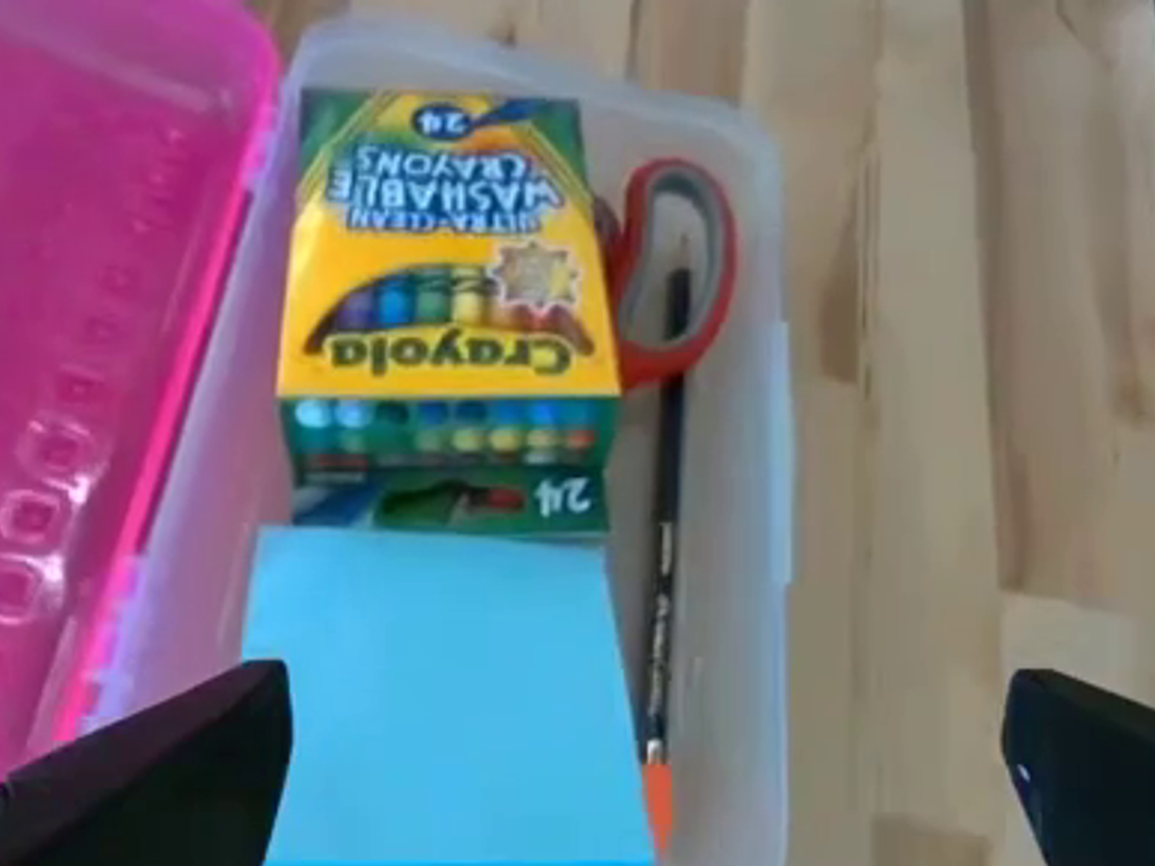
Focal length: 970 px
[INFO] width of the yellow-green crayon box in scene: 7.0 cm
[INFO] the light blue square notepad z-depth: 18.6 cm
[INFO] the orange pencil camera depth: 23.8 cm
